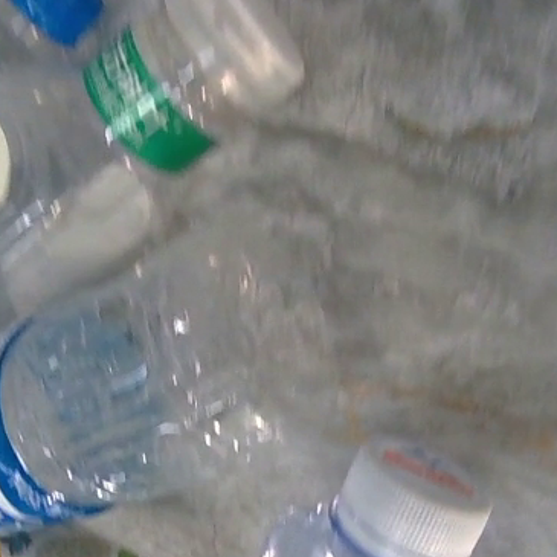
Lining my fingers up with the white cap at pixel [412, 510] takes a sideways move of 2.6 centimetres right.
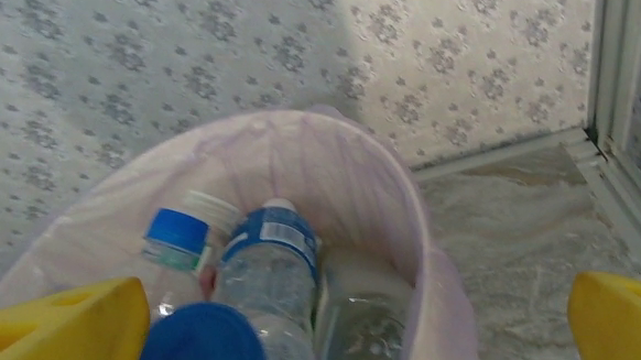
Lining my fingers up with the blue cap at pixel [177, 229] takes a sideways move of 10.4 centimetres left.
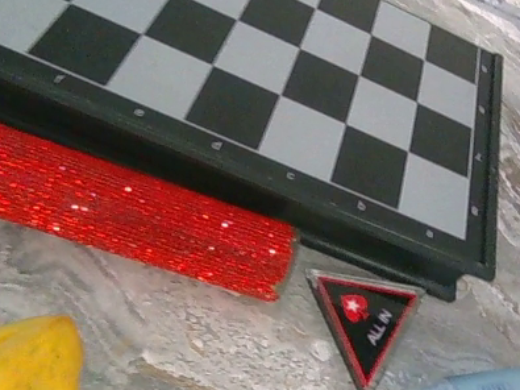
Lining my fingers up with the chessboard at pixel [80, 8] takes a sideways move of 13.3 centimetres left.
